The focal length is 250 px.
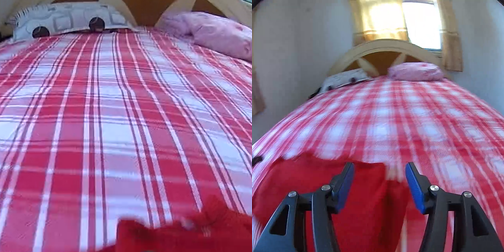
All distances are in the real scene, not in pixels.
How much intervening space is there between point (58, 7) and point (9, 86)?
80.6 centimetres

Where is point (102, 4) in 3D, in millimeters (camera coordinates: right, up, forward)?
(-81, 666, 1212)

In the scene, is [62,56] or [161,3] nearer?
[62,56]

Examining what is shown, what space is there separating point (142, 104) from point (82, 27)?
83.6cm

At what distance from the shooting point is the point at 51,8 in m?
1.111

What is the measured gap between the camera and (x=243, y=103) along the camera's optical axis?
567mm

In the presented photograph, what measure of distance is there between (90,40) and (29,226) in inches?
36.21

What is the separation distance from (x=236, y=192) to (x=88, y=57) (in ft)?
1.931

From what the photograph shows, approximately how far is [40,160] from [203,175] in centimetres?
20.5

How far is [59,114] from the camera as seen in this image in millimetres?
388

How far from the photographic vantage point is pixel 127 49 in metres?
0.844

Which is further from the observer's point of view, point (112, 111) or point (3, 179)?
point (112, 111)

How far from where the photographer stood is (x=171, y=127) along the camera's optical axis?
38.0 centimetres

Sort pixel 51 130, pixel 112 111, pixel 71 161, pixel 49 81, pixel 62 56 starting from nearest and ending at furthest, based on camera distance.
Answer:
pixel 71 161 < pixel 51 130 < pixel 112 111 < pixel 49 81 < pixel 62 56

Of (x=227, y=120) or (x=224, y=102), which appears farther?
(x=224, y=102)

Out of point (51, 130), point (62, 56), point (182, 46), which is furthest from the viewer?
point (182, 46)

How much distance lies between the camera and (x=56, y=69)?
0.621 metres

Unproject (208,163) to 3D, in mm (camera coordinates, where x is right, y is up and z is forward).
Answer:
(113, -44, 317)

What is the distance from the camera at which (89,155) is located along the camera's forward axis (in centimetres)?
29.8

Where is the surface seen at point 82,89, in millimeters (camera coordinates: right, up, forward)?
(-85, 76, 492)

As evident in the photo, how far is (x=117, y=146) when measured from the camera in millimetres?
321

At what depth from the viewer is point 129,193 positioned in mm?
252

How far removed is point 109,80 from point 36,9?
0.852m
